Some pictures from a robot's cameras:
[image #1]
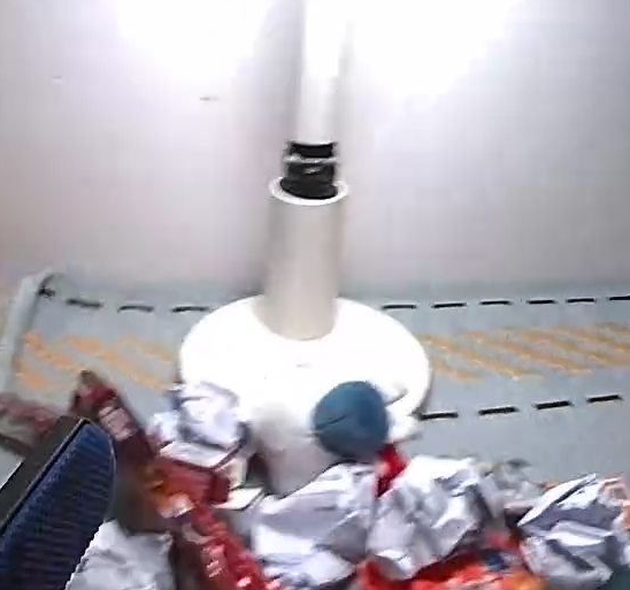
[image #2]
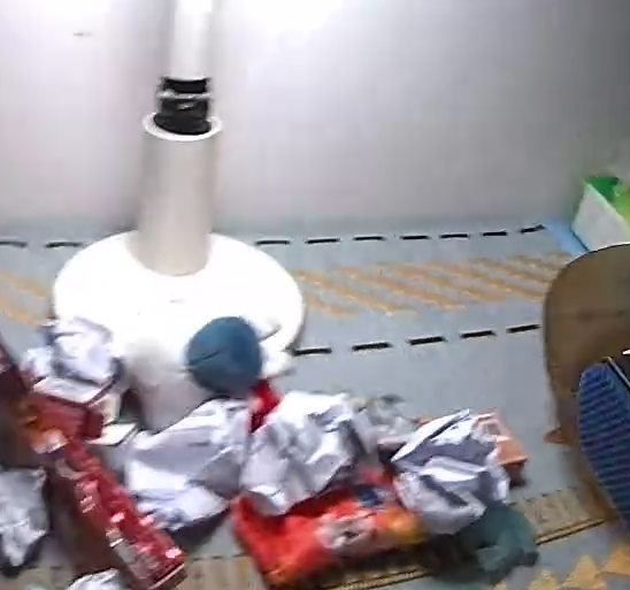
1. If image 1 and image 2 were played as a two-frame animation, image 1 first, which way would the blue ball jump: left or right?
left
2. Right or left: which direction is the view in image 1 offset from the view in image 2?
left
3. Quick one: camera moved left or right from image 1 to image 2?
right
